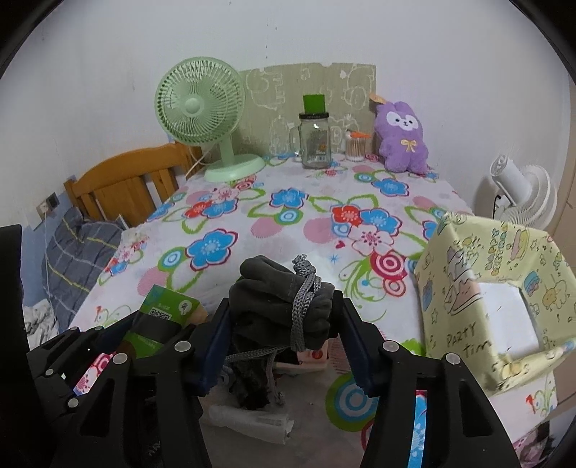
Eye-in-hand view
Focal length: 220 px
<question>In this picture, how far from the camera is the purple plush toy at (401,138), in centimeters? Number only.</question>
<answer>44.4</answer>
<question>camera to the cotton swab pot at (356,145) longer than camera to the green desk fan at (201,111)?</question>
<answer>Yes.</answer>
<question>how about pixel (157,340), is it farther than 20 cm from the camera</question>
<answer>No.</answer>
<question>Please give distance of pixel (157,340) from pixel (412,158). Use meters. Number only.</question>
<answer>0.585</answer>
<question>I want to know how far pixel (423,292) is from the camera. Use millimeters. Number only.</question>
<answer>199</answer>
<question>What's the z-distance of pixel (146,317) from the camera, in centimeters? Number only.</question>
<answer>13.4</answer>
